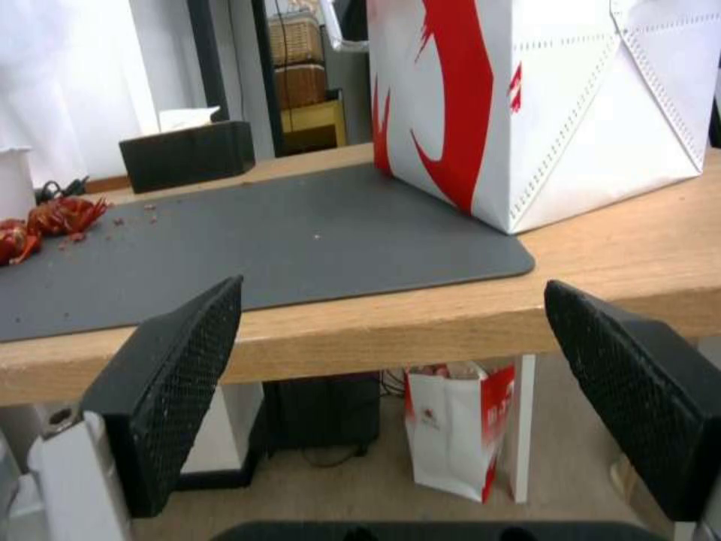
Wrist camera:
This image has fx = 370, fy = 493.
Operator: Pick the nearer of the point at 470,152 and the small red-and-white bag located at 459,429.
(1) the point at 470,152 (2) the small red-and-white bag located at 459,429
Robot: (1)
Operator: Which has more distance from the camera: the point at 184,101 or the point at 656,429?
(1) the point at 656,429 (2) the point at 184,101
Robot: (2)
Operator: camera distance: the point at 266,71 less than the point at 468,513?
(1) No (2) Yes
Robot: (1)
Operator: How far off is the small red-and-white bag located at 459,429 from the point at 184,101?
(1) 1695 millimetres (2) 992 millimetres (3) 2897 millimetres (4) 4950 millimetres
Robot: (2)
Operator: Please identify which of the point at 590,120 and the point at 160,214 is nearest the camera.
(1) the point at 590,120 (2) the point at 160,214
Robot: (1)
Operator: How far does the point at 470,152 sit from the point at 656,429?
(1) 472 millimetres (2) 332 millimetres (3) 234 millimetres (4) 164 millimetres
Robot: (3)
